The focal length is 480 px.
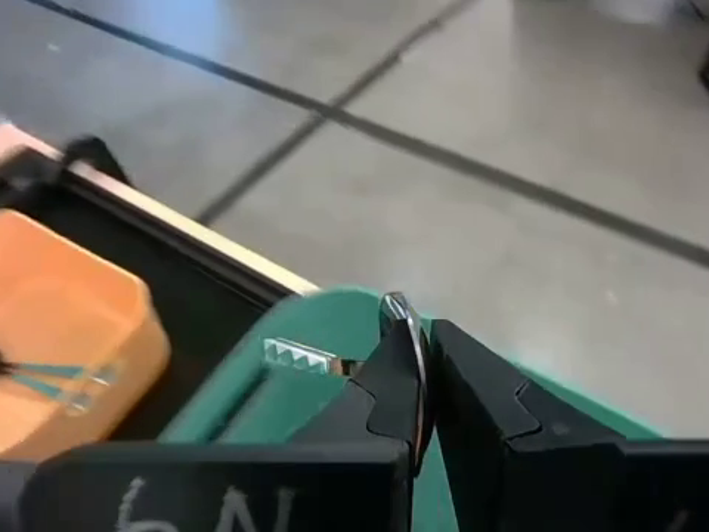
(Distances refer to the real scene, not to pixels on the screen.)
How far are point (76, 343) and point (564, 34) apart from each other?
2.393 meters

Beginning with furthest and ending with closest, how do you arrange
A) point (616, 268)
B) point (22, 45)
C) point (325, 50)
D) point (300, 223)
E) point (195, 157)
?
1. point (22, 45)
2. point (325, 50)
3. point (195, 157)
4. point (300, 223)
5. point (616, 268)

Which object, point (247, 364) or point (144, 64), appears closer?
point (247, 364)

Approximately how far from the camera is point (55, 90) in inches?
90.41

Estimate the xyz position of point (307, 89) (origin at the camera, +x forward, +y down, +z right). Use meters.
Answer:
(2.090, -0.765, -0.197)

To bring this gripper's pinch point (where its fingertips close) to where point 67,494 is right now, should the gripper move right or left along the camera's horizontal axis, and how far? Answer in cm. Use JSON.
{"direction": "left", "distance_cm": 3.9}

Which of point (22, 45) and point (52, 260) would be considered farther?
point (22, 45)

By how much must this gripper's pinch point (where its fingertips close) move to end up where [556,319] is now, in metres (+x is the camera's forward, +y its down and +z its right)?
(1.192, 0.132, 0.544)

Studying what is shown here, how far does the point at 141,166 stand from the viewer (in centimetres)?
189.5

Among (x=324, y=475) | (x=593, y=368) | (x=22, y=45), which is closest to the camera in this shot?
(x=324, y=475)

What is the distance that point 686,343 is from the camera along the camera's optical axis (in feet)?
3.977

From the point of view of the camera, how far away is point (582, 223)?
4.894 feet

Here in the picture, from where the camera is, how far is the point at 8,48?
8.531 feet

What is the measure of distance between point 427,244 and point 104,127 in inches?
58.71

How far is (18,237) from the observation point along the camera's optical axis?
1.427 ft

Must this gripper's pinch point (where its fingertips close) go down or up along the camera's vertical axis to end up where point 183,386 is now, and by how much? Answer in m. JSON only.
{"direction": "down", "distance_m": 0.079}

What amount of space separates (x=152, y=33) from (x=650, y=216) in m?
2.492

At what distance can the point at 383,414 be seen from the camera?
2.51 inches

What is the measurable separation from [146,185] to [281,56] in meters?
0.920

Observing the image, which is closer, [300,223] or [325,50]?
[300,223]

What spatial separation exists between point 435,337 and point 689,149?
6.568 ft

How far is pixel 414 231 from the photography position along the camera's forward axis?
5.064ft

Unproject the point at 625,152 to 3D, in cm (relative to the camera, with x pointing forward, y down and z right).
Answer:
(166.4, -40.9, 98.3)

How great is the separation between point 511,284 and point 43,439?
1.253m

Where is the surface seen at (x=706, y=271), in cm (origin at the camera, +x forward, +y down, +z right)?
(133.6, 1.6, 103.9)

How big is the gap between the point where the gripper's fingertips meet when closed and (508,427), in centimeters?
4.9

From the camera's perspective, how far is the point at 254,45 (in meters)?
2.360
